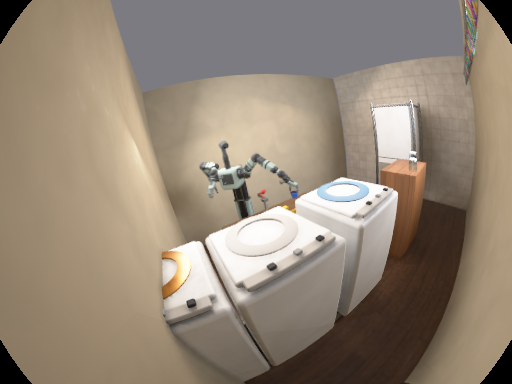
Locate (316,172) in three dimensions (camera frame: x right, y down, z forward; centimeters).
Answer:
(134.1, -43.2, 377.4)

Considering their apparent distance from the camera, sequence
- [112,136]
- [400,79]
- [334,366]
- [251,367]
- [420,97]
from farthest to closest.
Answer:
1. [400,79]
2. [420,97]
3. [334,366]
4. [251,367]
5. [112,136]

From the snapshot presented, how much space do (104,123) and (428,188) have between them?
438.8cm

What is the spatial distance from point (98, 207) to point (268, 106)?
311.5cm

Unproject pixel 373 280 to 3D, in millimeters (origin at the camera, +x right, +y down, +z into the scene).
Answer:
(1007, 759, 1161)

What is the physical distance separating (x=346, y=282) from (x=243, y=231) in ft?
2.618

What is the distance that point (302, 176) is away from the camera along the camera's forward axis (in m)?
3.609

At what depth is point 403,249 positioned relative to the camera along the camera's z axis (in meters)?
1.485

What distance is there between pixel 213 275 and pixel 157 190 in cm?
121.3

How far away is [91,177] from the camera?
1.130 ft

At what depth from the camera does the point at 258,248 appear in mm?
786

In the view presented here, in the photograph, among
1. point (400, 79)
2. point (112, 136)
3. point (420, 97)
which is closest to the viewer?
point (112, 136)

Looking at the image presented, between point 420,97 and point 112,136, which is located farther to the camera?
point 420,97

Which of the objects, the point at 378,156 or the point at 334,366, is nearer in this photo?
the point at 334,366

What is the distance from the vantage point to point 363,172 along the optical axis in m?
3.765

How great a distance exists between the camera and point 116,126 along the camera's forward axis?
0.654 metres

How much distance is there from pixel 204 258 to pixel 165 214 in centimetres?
97.2

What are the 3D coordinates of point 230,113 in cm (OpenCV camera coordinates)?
(-41.5, -127.8, 268.5)

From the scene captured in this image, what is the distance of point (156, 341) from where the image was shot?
0.314m

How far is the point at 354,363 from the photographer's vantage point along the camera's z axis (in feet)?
2.456

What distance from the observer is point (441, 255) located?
4.069 feet

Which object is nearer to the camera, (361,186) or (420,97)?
(361,186)

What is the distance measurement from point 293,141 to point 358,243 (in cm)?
280.4
